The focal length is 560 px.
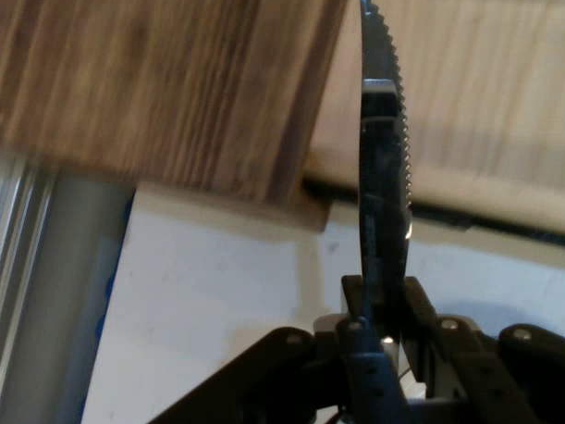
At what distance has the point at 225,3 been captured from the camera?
1.157 feet

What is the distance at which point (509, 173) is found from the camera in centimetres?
40.6

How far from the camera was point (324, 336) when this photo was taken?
14.3cm

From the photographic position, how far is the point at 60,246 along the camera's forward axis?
1.685ft

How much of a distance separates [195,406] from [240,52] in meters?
0.277

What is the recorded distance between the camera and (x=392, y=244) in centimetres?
16.8

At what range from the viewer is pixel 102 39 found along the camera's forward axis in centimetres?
37.2

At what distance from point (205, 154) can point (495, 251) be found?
0.226 metres

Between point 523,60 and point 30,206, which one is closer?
point 523,60

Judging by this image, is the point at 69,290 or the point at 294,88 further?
the point at 69,290

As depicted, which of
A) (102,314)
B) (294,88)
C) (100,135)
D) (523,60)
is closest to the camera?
(294,88)

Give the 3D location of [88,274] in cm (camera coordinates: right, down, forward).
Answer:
(-17.3, 5.6, 50.1)

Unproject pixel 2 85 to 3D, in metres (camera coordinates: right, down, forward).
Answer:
(-0.192, -0.087, 0.387)

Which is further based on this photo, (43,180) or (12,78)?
(43,180)

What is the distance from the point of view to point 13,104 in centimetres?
38.3

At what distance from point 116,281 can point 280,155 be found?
0.229 metres

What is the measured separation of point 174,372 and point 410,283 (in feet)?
1.098

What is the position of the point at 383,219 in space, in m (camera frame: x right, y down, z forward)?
(0.030, 0.002, 0.167)

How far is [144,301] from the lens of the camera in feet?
1.563

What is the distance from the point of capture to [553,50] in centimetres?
40.7

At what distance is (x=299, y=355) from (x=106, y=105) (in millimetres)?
284

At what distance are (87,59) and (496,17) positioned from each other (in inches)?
11.61

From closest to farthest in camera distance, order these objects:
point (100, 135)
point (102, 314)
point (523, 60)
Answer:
point (100, 135)
point (523, 60)
point (102, 314)
